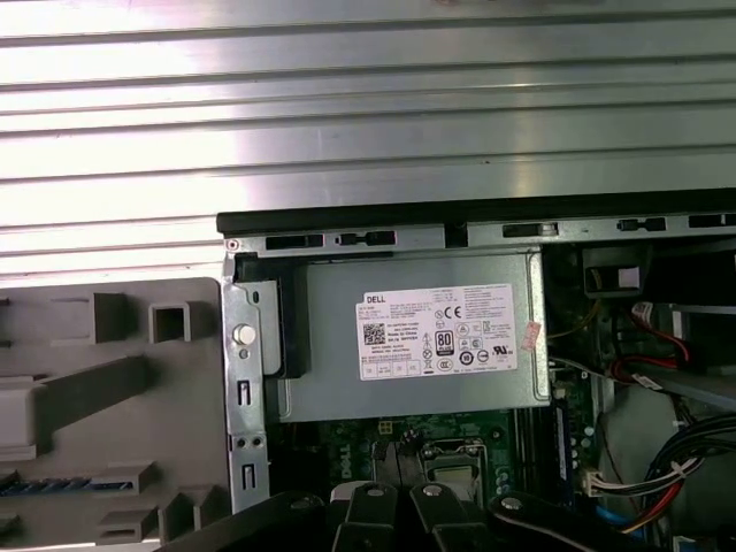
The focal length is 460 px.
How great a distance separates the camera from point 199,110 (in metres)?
0.382

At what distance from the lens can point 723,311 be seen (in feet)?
0.821

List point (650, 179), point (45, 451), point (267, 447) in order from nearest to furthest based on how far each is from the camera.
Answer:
point (267, 447) < point (45, 451) < point (650, 179)

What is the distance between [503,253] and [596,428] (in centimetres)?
22.8

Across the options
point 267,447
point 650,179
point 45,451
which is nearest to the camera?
point 267,447

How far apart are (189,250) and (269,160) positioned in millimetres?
101

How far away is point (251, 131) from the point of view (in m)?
0.382

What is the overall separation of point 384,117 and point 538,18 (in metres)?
0.161

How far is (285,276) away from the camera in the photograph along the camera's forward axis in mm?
213

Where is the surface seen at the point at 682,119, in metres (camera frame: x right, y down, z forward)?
(0.274, -0.141, 0.390)

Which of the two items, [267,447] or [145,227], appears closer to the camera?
[267,447]

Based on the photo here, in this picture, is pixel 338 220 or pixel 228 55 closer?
pixel 338 220

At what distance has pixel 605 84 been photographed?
39.0 cm

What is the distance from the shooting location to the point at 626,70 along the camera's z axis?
391mm

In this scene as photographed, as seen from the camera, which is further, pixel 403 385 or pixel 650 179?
pixel 650 179

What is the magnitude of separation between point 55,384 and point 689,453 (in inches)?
16.11

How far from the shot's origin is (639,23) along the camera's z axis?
1.287ft

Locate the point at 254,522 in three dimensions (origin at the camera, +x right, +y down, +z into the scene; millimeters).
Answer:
(-22, 47, 89)

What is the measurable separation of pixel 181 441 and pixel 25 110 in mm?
306

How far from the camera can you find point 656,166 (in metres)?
0.388

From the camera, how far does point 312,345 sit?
221 millimetres

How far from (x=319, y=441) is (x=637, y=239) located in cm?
22.6

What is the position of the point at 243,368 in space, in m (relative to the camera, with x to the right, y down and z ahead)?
(-0.056, 0.039, 0.208)
